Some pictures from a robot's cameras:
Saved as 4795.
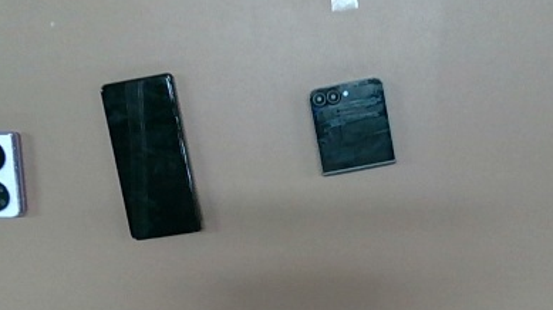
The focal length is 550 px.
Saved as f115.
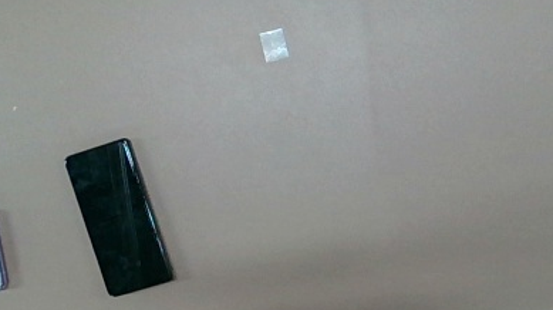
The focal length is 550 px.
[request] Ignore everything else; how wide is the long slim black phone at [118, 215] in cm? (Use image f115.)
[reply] ~7.5 centimetres.
